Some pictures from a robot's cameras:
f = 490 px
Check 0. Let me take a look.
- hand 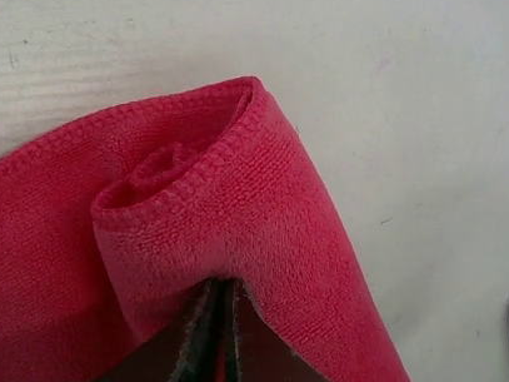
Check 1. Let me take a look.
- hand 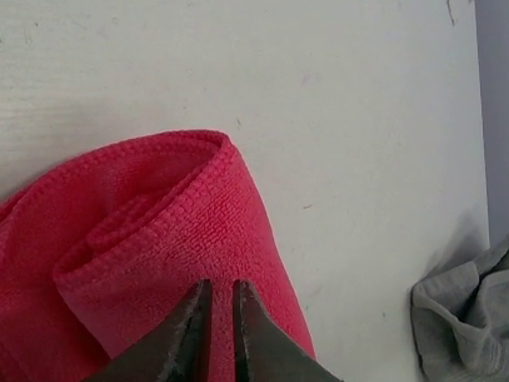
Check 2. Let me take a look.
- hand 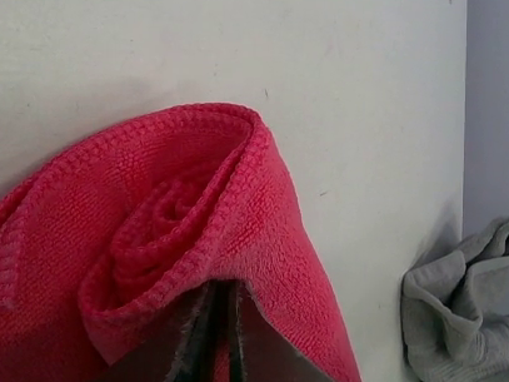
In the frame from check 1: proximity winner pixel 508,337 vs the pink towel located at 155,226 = the pink towel located at 155,226
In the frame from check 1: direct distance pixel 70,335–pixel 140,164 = 6.8cm
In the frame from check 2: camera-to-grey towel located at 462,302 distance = 43.9cm
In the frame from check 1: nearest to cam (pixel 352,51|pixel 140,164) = pixel 140,164
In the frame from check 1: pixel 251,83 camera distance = 28.2cm
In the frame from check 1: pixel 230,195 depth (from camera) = 15.6cm
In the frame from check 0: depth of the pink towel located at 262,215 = 13.9cm
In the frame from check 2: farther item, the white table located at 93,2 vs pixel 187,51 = pixel 187,51
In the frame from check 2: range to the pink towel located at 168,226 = 13.7cm
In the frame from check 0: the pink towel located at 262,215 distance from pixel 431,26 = 21.0cm
